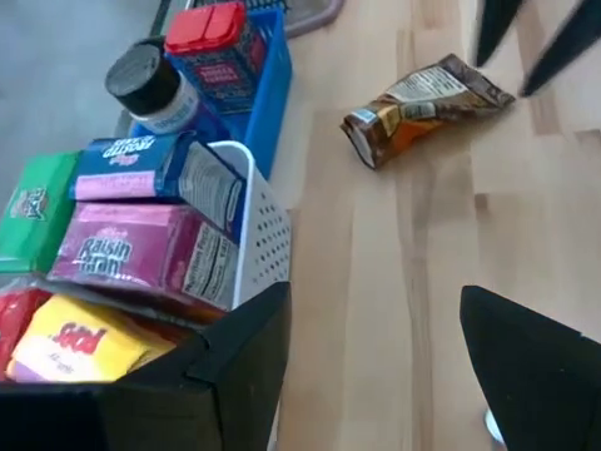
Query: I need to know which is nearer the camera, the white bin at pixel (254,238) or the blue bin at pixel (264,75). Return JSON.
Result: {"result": "white bin"}
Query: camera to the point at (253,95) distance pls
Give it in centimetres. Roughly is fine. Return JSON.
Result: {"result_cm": 36}
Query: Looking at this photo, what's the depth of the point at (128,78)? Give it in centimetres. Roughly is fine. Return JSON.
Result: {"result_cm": 28}
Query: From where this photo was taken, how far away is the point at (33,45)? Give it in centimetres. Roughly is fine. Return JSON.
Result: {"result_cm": 247}
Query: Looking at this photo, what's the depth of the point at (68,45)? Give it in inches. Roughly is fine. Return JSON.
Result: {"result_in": 92}
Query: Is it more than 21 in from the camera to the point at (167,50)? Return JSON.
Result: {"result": false}
